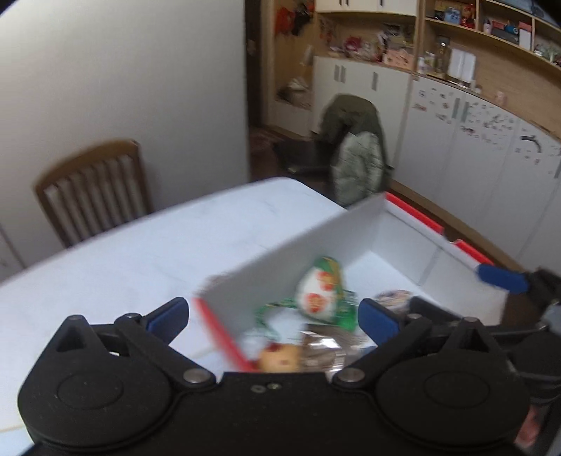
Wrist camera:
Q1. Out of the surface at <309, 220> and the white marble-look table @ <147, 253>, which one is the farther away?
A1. The surface at <309, 220>.

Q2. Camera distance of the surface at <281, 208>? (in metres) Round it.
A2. 0.47 m.

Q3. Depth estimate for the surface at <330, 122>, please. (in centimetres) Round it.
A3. 140 cm.

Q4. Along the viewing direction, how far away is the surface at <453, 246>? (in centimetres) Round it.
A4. 26 cm.

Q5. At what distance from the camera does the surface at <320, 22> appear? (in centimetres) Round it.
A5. 175 cm.

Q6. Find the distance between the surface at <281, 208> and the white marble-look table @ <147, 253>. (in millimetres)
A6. 247 mm.

